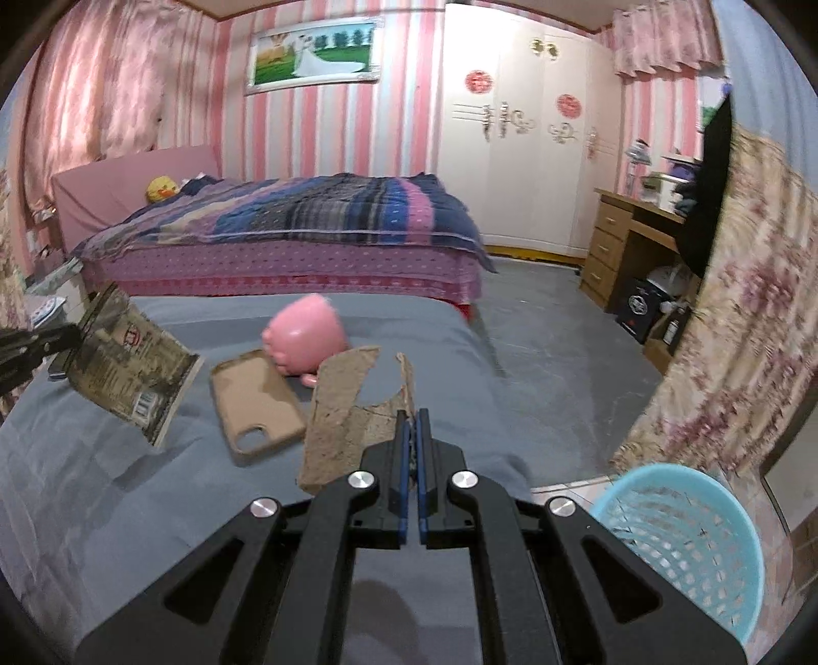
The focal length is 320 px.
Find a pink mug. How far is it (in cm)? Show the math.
Pixel: (307, 340)
Edge pixels: (277, 369), (333, 307)
Size in pixels = √((333 - 277)² + (369 - 307)²) = 84 px
Actual size ≈ 8.5 cm
Distance from the camera = focal length · actual size / size in pixels = 320 · 8.5 / 84 = 32.4 cm
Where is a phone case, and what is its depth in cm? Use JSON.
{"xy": [256, 404], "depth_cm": 27.5}
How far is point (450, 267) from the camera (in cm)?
104.8
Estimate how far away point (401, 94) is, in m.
2.232
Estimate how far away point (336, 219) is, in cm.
101.3
